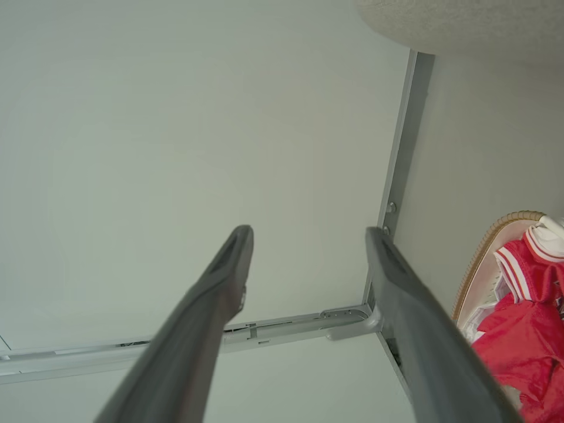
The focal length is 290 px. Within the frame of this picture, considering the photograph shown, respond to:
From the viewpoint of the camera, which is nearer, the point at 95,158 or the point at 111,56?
the point at 111,56

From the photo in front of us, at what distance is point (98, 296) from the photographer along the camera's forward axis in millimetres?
865

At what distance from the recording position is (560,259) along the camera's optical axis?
0.312 meters

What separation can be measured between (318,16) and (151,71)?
36.5cm

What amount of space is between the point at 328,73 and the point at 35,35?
0.581 meters

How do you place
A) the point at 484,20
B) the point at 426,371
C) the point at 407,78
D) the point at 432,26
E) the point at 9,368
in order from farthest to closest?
the point at 9,368 → the point at 407,78 → the point at 432,26 → the point at 484,20 → the point at 426,371

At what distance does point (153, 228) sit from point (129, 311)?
1.060 feet

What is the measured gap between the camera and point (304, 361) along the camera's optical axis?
840 mm

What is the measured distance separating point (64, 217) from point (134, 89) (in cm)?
37.3

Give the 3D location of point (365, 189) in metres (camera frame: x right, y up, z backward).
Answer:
(0.236, 0.062, -0.805)

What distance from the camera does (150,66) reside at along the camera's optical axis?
0.598 meters

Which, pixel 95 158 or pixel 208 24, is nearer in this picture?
pixel 208 24

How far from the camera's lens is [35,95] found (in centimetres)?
59.3

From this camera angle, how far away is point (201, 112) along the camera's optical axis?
654mm

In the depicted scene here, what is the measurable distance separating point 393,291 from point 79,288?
0.992 metres

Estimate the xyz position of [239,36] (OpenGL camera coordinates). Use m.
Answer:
(-0.086, 0.359, -0.591)

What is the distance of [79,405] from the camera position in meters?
0.740

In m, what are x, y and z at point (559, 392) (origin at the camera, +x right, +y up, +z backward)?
(0.292, -0.192, -0.274)

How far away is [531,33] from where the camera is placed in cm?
17.2

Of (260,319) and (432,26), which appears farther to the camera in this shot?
(260,319)

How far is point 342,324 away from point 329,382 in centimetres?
22.2

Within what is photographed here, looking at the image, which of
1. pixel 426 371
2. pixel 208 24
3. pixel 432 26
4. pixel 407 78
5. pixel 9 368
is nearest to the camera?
pixel 426 371

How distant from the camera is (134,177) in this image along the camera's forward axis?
705 millimetres
